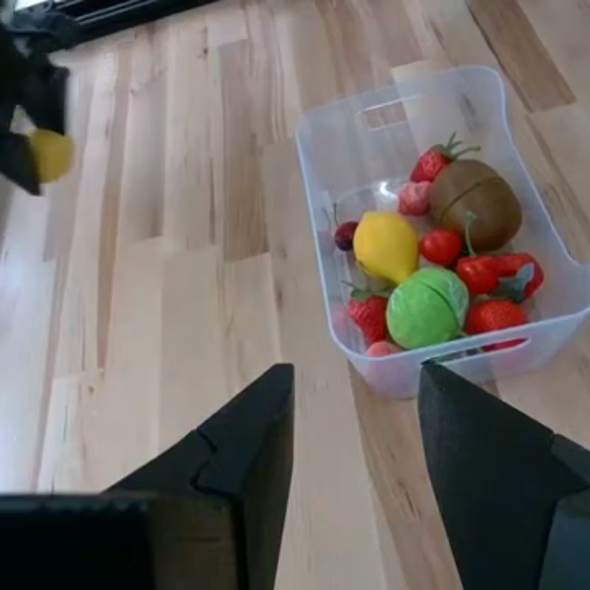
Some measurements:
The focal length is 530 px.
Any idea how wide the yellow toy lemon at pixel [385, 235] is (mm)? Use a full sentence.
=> The yellow toy lemon at pixel [385, 235] is approximately 40 mm in width.
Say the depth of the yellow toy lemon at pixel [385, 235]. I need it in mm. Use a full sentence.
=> The z-distance from the camera to the yellow toy lemon at pixel [385, 235] is 345 mm.
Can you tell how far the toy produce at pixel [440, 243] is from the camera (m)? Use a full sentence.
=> The toy produce at pixel [440, 243] is at a depth of 0.334 m.
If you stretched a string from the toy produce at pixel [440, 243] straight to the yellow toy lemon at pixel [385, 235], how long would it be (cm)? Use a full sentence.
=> Measured in 3D, the distance from the toy produce at pixel [440, 243] to the yellow toy lemon at pixel [385, 235] is 3.5 cm.
